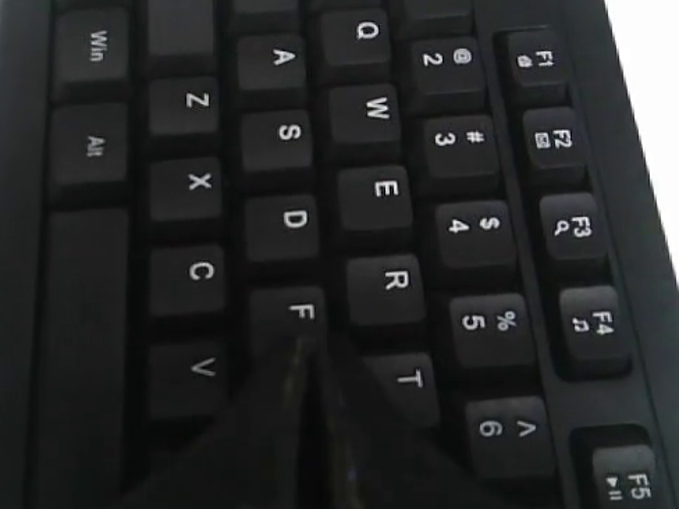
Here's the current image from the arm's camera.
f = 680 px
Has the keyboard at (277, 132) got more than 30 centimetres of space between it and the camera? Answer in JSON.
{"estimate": false}
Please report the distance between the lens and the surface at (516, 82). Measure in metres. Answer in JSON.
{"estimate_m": 0.148}
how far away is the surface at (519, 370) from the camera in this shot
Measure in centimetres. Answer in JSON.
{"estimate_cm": 13.1}
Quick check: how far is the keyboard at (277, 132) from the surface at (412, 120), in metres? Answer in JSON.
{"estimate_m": 0.029}
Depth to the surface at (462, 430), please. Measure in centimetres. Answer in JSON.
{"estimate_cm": 12.7}
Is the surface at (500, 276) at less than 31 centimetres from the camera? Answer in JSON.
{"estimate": true}
